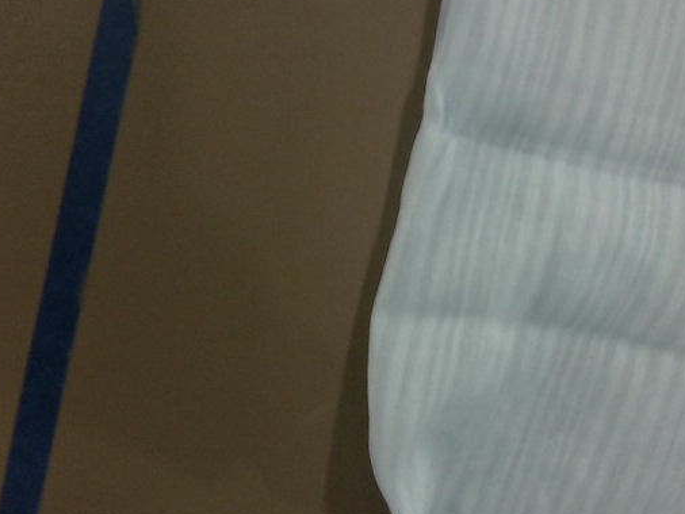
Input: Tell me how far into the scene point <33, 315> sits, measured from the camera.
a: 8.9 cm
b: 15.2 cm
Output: b
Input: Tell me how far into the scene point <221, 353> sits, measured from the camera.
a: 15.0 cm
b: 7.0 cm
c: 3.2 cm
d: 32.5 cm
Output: a
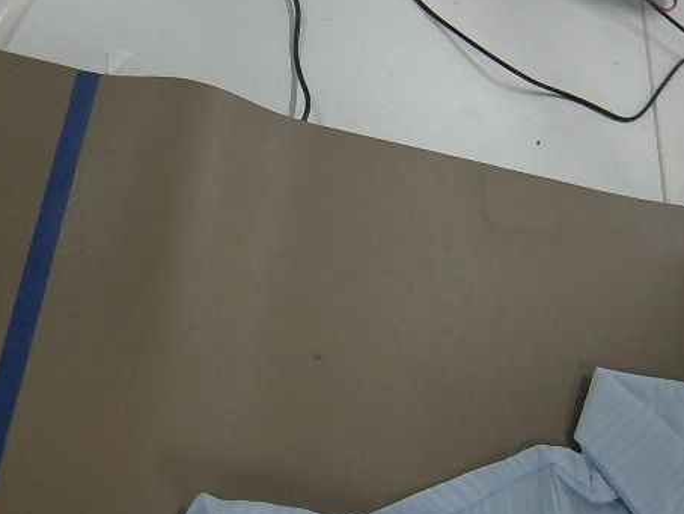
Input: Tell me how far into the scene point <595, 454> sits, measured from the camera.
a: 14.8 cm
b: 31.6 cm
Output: b
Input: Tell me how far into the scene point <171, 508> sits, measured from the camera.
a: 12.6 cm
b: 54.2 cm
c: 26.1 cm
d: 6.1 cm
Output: c
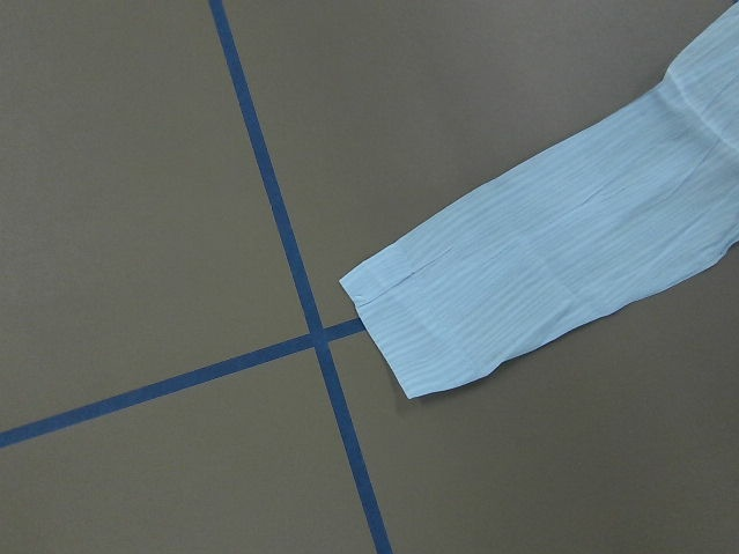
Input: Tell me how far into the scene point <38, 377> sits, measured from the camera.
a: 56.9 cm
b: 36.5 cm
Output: b
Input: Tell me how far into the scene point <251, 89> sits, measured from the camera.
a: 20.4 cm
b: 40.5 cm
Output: b
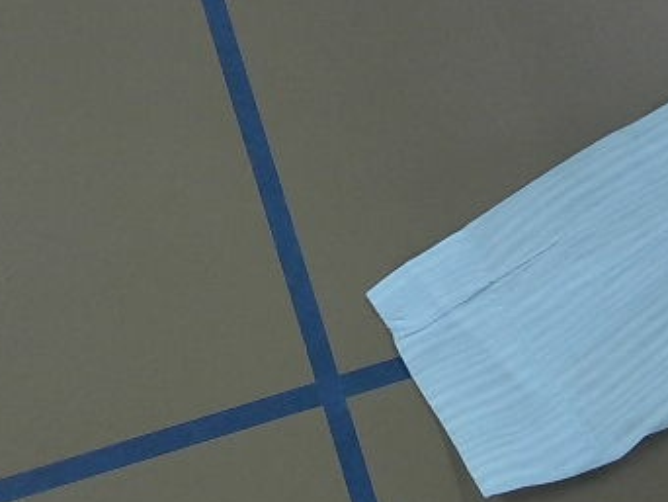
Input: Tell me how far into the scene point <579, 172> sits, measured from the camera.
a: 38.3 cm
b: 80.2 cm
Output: a
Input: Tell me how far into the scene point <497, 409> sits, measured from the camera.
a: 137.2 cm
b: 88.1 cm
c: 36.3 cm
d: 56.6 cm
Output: c
